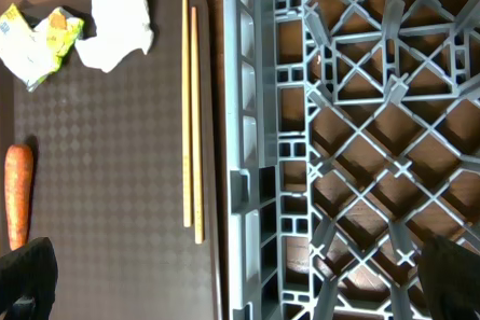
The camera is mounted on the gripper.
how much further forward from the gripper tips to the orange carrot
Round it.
29 centimetres.
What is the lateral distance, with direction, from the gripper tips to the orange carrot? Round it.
Left 27 centimetres.
